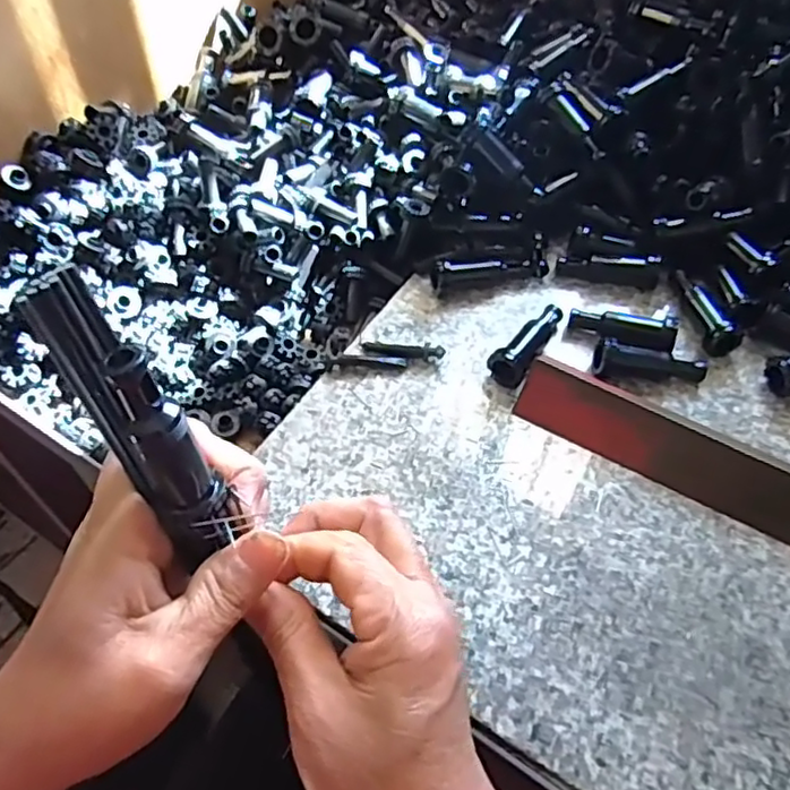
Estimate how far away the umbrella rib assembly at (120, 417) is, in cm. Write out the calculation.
Edges: (43, 276), (222, 547)
Actual size ~ 10.0 cm
Apparent size = sqrt((222 - 43)**2 + (547 - 276)**2) = 325 px
Focal length ~ 700 px
Depth = focal length * actual size / apparent size = 700 * 10.0 / 325 = 21.5 cm
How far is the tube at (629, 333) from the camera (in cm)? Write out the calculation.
Edges: (568, 316), (676, 336)
Actual size ~ 6.8 cm
Apparent size = sqrt((676 - 568)**2 + (336 - 316)**2) = 110 px
Depth = focal length * actual size / apparent size = 700 * 6.8 / 110 = 43.3 cm
